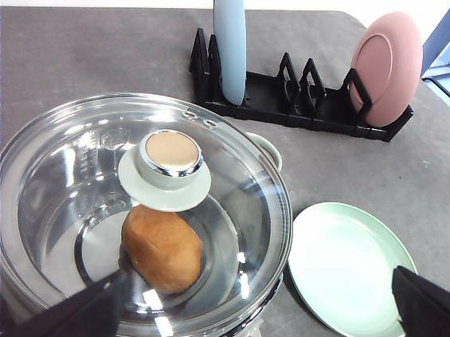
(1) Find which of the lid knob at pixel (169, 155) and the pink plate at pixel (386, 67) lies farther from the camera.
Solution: The pink plate is more distant.
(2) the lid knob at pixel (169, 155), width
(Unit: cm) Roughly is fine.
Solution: roughly 6 centimetres
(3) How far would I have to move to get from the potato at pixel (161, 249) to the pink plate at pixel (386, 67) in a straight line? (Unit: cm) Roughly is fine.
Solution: Roughly 51 centimetres.
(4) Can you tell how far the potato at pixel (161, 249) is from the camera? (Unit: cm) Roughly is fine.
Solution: It's 32 centimetres away.
